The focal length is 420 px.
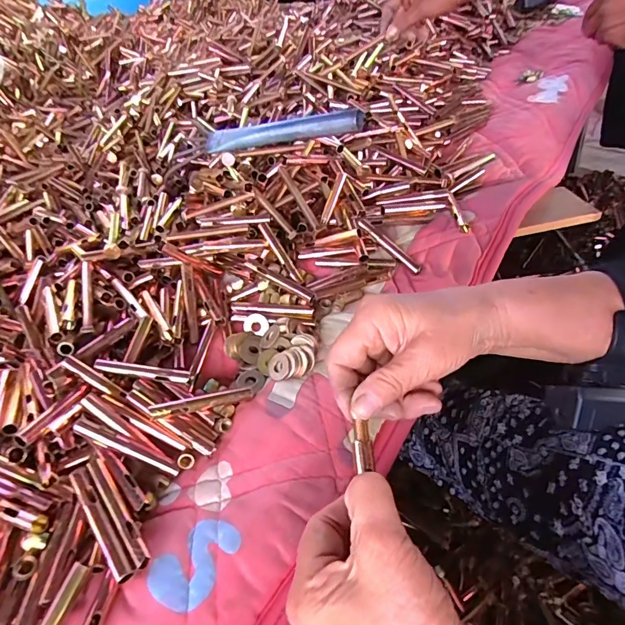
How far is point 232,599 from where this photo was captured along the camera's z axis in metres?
0.26

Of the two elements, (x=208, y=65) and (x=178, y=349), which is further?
(x=208, y=65)

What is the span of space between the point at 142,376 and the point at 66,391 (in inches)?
2.41

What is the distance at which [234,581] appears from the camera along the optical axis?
26.1 cm

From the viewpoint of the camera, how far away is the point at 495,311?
25.0cm

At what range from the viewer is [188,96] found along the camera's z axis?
79.9cm

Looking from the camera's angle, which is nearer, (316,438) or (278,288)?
(316,438)

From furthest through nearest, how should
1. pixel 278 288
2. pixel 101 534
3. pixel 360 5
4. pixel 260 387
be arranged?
1. pixel 360 5
2. pixel 278 288
3. pixel 260 387
4. pixel 101 534

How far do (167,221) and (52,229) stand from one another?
0.573ft

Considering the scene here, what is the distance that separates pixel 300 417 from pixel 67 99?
1138 mm

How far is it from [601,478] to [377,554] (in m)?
0.32

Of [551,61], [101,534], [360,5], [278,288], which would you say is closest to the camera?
[101,534]

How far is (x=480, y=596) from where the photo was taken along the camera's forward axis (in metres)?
0.50

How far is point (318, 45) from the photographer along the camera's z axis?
0.81m

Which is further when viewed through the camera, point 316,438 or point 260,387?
point 260,387

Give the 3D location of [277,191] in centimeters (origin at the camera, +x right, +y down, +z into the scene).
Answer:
(-4.2, -14.7, 51.0)

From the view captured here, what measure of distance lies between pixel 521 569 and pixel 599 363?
1.365 feet

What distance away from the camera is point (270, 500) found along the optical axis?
0.952ft

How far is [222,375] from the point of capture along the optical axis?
391 mm

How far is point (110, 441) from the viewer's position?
0.32 meters

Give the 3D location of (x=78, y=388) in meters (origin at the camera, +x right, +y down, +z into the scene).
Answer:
(-0.196, 0.063, 0.351)

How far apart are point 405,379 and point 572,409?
0.12 m

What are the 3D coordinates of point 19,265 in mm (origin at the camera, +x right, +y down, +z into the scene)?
(-357, -57, 510)
